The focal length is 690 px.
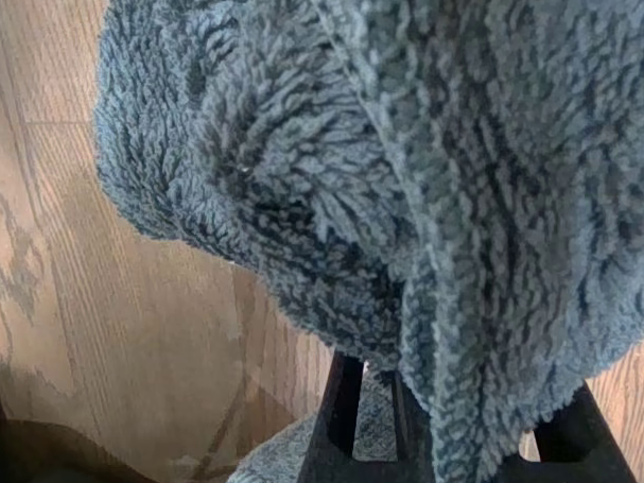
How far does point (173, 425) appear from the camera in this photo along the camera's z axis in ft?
1.754

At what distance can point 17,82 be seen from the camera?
0.448m

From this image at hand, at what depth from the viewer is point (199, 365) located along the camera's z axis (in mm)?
512

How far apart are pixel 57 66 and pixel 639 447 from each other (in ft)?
1.619

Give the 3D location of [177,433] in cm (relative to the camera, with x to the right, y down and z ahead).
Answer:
(-11.1, 15.0, 53.7)

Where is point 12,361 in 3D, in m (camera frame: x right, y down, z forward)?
(-0.231, 0.091, 0.529)

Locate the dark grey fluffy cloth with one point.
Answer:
[465,100]

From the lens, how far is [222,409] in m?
0.524

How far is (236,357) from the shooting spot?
50.6 cm

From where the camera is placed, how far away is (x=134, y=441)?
1.788 feet

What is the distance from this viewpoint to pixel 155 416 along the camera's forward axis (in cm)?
53.4

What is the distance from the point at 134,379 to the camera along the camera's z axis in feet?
1.716
